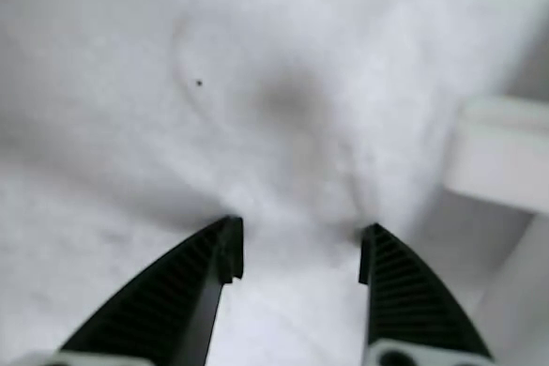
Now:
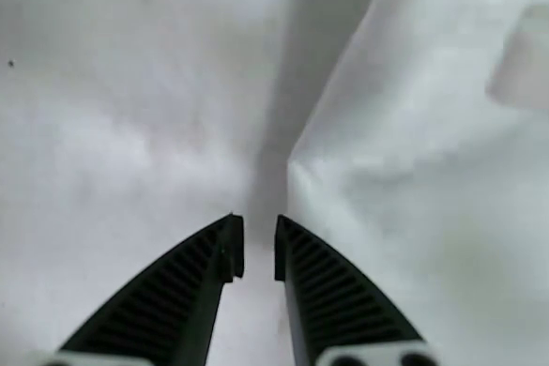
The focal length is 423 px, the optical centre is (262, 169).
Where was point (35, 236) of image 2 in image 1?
hidden
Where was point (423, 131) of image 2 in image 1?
out of view
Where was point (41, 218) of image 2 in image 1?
hidden
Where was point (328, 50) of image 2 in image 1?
out of view
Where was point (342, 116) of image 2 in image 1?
out of view
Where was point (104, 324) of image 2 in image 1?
on the gripper
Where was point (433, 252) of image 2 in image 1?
out of view
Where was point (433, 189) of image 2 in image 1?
out of view
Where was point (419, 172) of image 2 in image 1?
out of view
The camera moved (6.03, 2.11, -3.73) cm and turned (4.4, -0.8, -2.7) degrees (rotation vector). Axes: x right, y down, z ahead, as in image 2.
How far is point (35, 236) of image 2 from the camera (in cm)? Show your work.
In image 1: hidden, so can't triangulate
Depth by eye ≈ 16.5 cm
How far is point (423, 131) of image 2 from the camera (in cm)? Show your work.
In image 1: out of view, so can't triangulate
Depth by eye ≈ 12.8 cm
